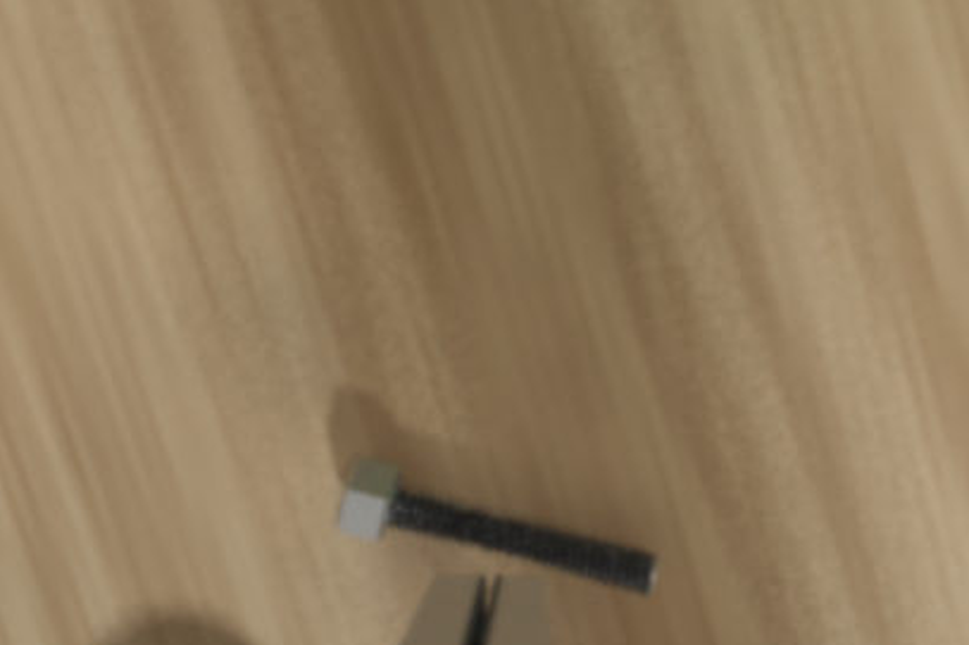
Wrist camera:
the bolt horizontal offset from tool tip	Left 1.7 centimetres
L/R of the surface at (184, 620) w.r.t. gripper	Left
